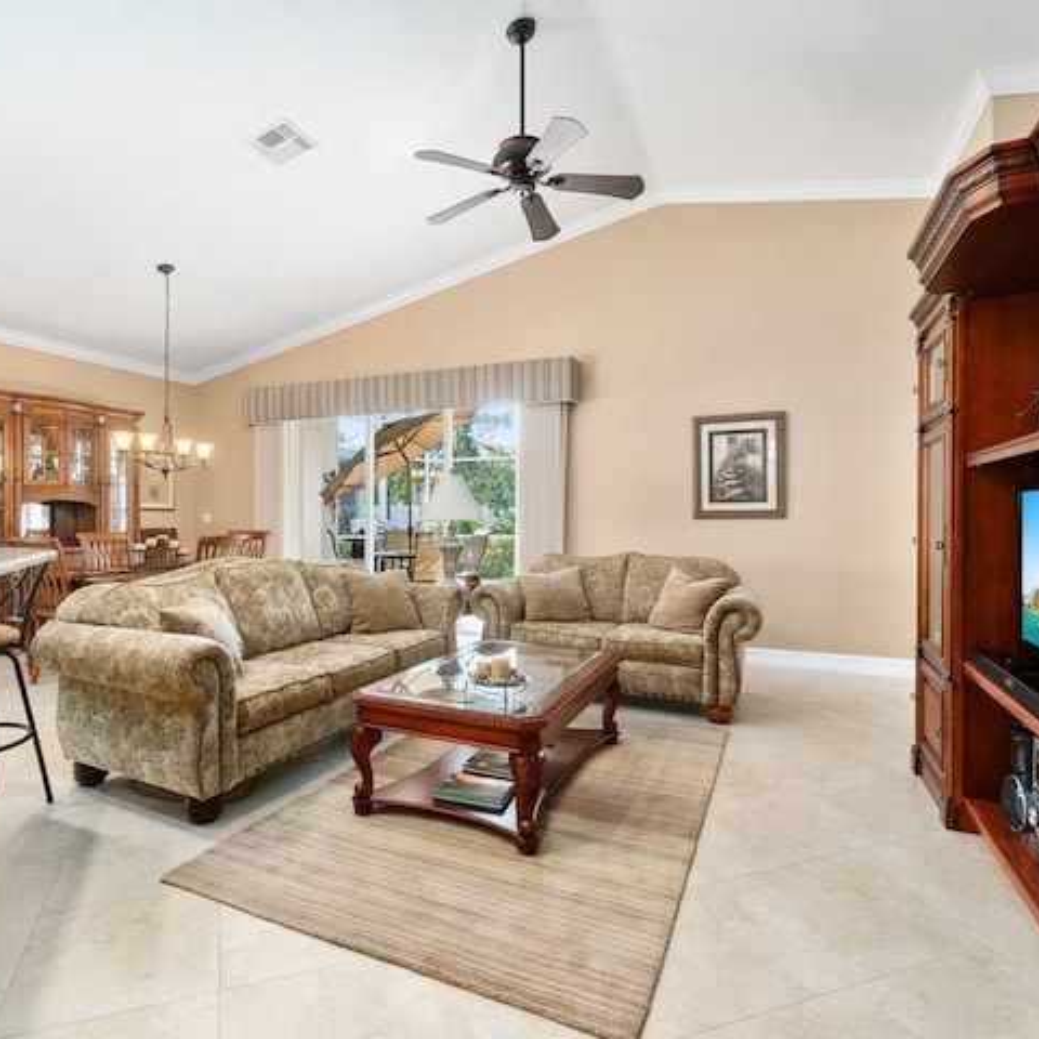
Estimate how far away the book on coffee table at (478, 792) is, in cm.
264.3
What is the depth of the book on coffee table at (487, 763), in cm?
283.0
